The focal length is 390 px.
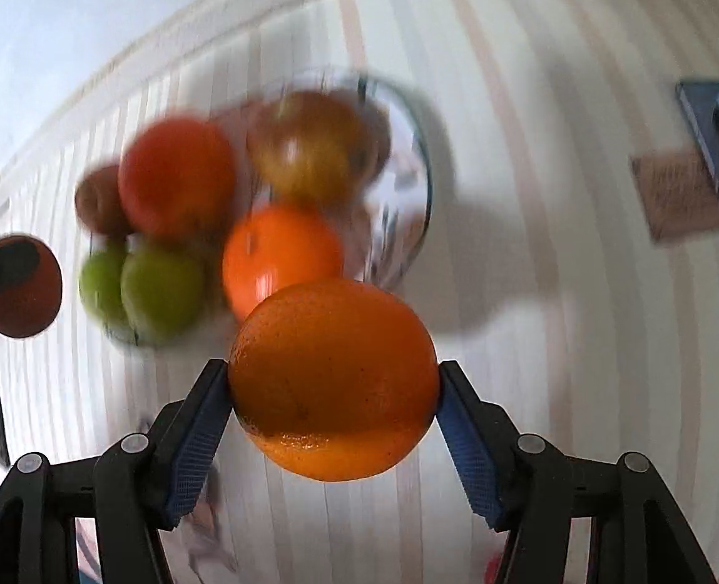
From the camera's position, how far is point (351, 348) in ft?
0.29

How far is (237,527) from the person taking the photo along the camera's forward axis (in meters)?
0.22

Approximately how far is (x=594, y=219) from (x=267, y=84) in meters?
0.24

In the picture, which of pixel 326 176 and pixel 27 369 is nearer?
pixel 326 176

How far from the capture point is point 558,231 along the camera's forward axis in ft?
0.58

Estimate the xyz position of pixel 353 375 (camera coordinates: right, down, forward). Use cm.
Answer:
(-0.1, 1.9, 8.8)

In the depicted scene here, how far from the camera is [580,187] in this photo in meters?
0.17

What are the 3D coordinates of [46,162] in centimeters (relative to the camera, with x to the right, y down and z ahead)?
(-43.2, -17.4, 38.3)

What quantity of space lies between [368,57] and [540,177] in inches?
5.42

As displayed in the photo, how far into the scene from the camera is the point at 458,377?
0.328 ft

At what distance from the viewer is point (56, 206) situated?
1.165 feet

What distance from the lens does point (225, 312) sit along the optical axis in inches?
8.91

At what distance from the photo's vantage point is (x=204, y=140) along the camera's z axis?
19.0cm

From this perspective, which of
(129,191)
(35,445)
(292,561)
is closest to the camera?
(129,191)

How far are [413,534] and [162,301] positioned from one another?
0.636ft

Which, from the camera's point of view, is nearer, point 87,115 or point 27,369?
point 87,115

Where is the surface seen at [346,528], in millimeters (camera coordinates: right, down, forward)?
(-5, 140, 197)

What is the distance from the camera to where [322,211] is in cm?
19.0

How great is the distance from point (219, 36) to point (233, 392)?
322 millimetres

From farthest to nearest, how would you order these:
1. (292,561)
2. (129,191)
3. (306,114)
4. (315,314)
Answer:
1. (292,561)
2. (129,191)
3. (306,114)
4. (315,314)

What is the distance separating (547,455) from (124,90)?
444 millimetres

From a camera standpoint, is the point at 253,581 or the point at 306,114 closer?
the point at 306,114

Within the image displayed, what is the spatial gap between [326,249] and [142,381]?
20.3 cm
